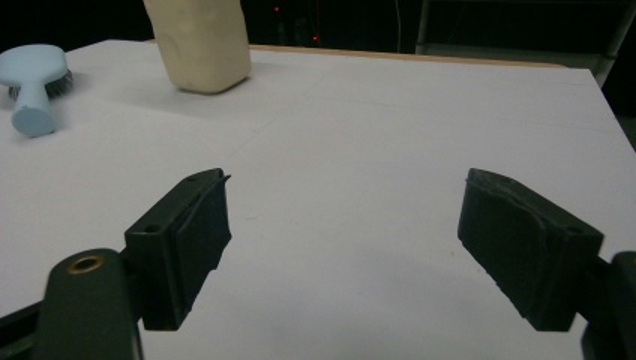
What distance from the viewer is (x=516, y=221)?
7.5 centimetres

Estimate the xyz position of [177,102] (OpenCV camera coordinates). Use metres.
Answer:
(-0.154, -0.085, 0.359)

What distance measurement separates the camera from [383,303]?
149mm

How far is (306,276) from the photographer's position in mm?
163

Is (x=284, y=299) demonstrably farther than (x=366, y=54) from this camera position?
No

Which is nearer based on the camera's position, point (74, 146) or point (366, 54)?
point (74, 146)

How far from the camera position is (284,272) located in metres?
0.17

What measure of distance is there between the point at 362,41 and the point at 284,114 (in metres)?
1.62

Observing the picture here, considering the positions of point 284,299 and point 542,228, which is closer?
point 542,228

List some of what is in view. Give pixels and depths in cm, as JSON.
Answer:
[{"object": "hairbrush", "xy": [36, 83], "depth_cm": 35.2}, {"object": "cup", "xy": [200, 41], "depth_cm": 33.0}]

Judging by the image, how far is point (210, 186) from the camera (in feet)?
0.28

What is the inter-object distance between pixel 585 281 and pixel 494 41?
67.97 inches

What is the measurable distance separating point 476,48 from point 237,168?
1620mm

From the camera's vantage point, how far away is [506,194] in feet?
0.26

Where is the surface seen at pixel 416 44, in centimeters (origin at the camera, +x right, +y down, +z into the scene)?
(48.4, -66.5, 159.2)

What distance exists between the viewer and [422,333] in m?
0.14

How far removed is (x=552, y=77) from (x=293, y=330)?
0.38 m

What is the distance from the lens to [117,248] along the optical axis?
7.24 inches
